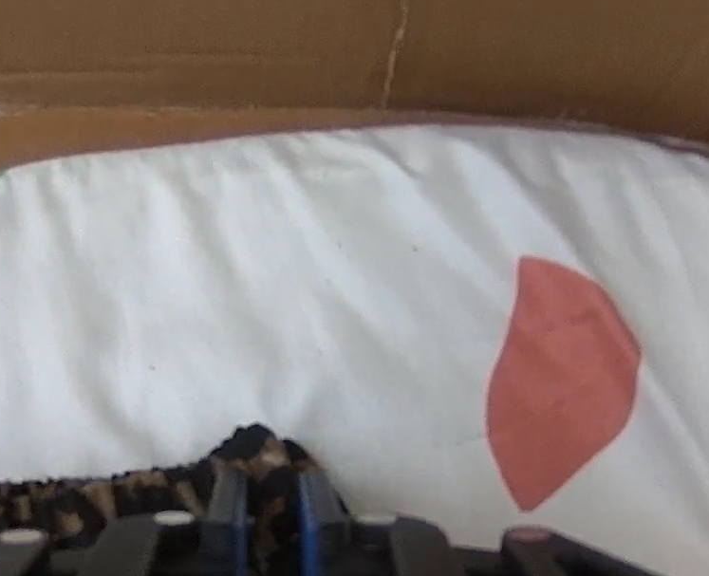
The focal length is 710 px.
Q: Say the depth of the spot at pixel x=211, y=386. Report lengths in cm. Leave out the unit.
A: 19.2
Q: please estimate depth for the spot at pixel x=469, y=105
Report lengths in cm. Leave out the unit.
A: 28.4
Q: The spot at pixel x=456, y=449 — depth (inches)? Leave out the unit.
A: 7.6
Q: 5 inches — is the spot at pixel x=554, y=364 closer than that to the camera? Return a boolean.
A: false
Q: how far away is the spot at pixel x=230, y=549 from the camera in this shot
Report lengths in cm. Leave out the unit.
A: 10.2
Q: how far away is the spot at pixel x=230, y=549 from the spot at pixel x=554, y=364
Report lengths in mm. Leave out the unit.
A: 137
